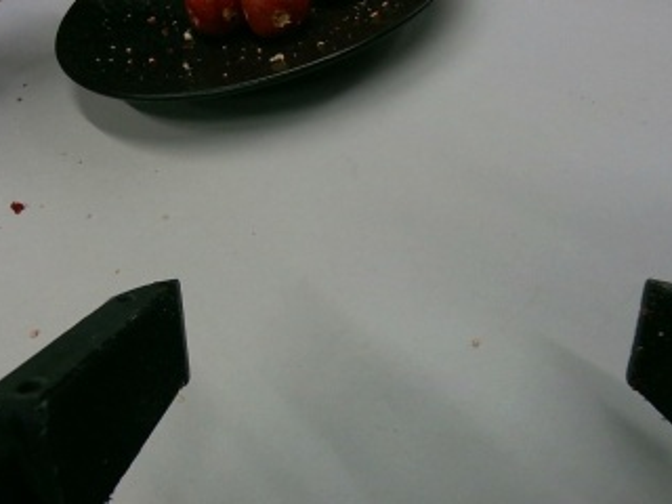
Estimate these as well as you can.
I'd like to know which is nearer the camera: the spot at pixel (366, 477) or the spot at pixel (383, 68). spot at pixel (366, 477)
Along the viewing direction, how far away is the spot at pixel (444, 353) in inches? A rough figure will do. 5
Is the spot at pixel (469, 112) more in the foreground than the spot at pixel (164, 376)? Reply YES or NO. NO
Find the distance between the spot at pixel (502, 194) and the camera. (Unit: inches) A rough figure will do. 6
the camera and the spot at pixel (528, 444) less than 8 in apart? Reply YES or NO. YES
Between the spot at pixel (528, 444) and the spot at pixel (164, 376), how far is it in inches? A rough figure will do. 3
